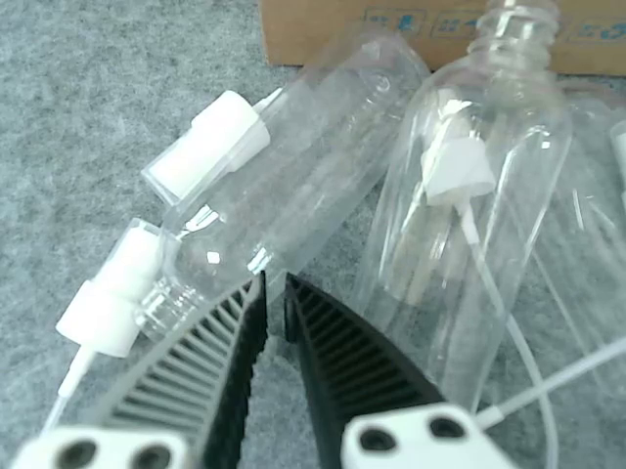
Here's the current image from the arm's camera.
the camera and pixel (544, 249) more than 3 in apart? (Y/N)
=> Y
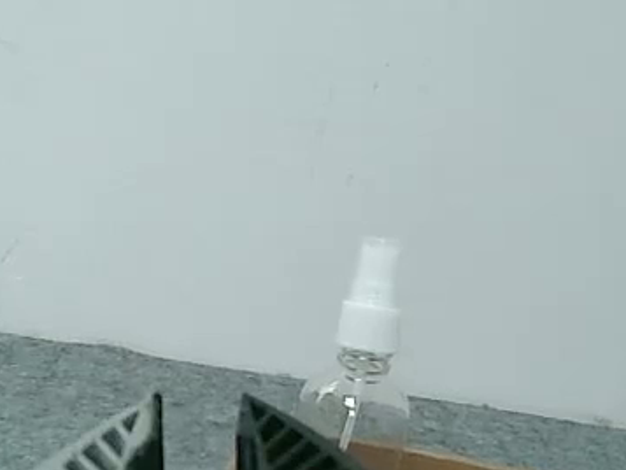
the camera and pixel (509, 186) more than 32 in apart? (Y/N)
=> N
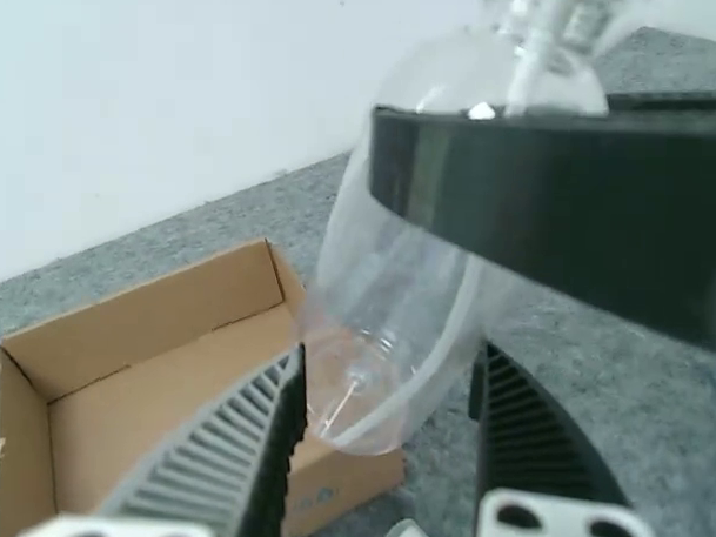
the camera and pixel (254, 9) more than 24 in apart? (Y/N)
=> N
